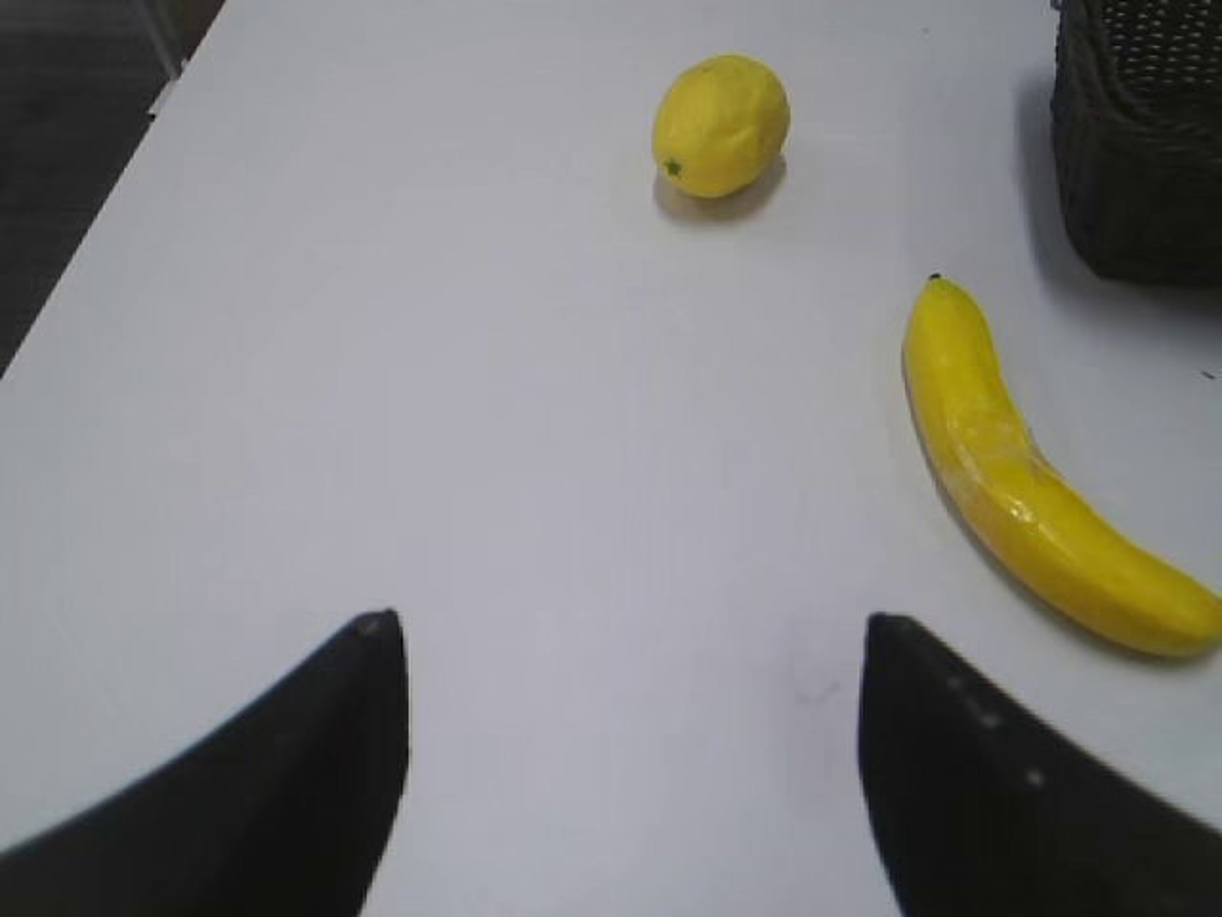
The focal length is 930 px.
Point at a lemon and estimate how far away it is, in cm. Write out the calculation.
Pixel: (720, 125)
Edge pixels: (666, 181), (774, 73)
Size in the image = √((774 − 666)² + (181 − 73)²) = 153 px
Physical size ≈ 7.3 cm
Distance from the camera = focal length × physical size / size in the image = 930 × 7.3 / 153 = 44.4 cm
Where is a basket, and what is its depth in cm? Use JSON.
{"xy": [1146, 134], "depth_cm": 39.8}
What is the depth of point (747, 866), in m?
0.33
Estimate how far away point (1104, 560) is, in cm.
35.7
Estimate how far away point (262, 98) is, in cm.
58.9
